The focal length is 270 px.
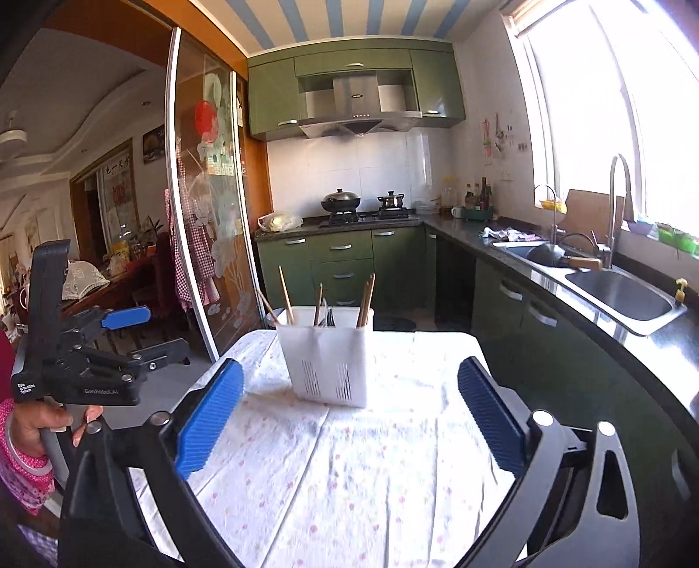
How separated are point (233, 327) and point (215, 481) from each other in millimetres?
1409

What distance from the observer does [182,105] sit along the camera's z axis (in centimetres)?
97.1

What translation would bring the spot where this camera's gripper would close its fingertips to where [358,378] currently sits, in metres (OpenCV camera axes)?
(0.017, 0.099, 0.261)

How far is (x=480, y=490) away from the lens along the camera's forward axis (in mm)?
234

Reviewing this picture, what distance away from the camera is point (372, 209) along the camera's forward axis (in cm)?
241.1

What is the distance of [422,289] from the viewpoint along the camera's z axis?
2.10m

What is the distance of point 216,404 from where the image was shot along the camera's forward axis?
8.7 cm

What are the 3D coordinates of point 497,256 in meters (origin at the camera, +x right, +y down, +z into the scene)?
(0.551, -0.119, 0.874)

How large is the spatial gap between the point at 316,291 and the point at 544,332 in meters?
1.74

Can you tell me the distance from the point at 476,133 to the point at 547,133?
0.75 meters

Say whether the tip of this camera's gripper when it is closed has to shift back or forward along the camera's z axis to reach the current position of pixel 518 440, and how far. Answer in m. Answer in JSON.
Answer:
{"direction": "back", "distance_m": 0.070}

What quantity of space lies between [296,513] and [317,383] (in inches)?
8.45

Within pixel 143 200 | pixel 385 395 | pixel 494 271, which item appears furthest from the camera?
pixel 143 200

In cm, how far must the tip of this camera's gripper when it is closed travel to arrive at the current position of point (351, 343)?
24.1

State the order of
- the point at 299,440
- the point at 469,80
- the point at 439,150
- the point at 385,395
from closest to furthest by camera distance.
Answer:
1. the point at 299,440
2. the point at 385,395
3. the point at 469,80
4. the point at 439,150

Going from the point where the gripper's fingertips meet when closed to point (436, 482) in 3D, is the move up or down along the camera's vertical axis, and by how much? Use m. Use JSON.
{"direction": "down", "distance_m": 0.209}

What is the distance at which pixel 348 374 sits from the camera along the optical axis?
392 mm

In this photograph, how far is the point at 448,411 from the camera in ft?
1.24

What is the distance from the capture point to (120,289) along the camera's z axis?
1.49 meters

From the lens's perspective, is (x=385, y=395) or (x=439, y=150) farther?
(x=439, y=150)

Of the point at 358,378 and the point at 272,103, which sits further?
the point at 272,103

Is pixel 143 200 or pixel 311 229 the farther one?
pixel 143 200

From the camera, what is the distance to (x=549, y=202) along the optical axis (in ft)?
3.64

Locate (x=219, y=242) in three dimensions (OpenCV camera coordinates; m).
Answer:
(-0.768, -0.278, 1.488)

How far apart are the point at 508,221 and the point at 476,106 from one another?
3.233 ft

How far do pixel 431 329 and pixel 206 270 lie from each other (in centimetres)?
157.8

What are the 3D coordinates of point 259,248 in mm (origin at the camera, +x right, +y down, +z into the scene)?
(-678, -308, 1996)
